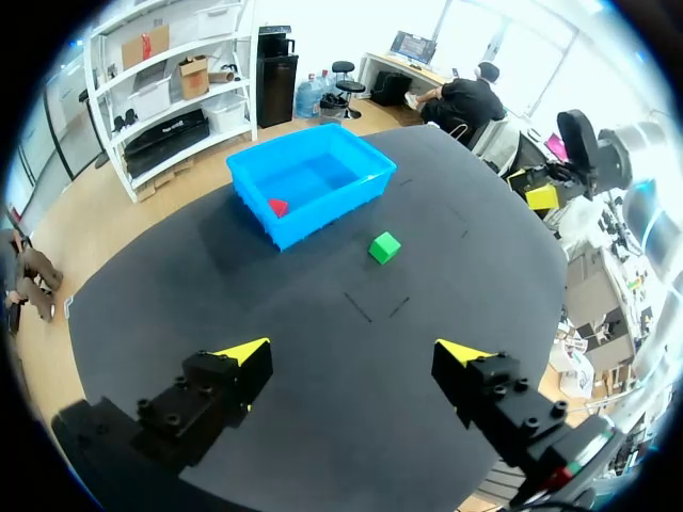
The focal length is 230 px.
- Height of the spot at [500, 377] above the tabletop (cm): 21
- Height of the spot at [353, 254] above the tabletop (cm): 0
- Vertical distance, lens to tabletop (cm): 27
